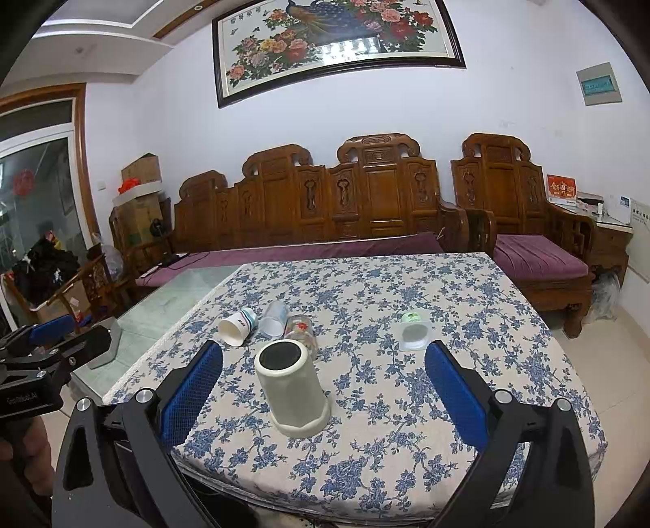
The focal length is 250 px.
width (the white paper cup at <238, 325>):
2.4 in.
the white paper cup at <238, 325> distance from lens:
20.5 in.
